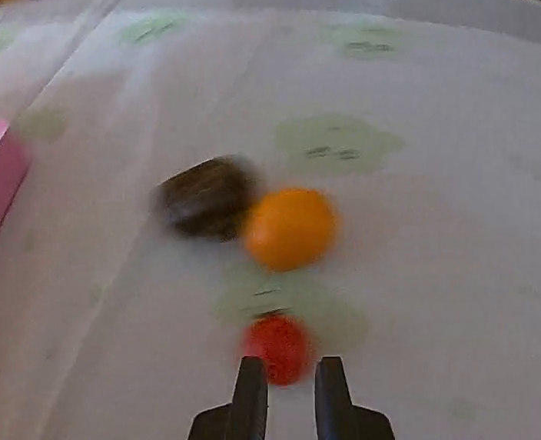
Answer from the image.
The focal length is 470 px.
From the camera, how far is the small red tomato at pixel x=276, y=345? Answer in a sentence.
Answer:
Looking through the camera, the small red tomato at pixel x=276, y=345 is about 7 inches away.
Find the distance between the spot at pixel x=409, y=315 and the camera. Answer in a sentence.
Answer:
The spot at pixel x=409, y=315 lies at roughly 7 inches from the camera.
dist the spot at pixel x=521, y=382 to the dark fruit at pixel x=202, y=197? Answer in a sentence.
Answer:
The dark fruit at pixel x=202, y=197 lies at a distance from the spot at pixel x=521, y=382 of about 6 inches.
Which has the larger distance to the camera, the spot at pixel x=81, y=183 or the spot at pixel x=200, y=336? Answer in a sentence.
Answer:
Ranking the spot at pixel x=81, y=183 and the spot at pixel x=200, y=336 by depth, the farther comes out as the spot at pixel x=81, y=183.
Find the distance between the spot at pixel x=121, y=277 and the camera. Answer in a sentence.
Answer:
The camera's distance to the spot at pixel x=121, y=277 comes out to 9 inches.
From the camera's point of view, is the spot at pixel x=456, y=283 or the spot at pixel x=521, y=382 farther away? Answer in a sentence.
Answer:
Of the spot at pixel x=521, y=382 and the spot at pixel x=456, y=283, the camera is farther from the spot at pixel x=456, y=283.
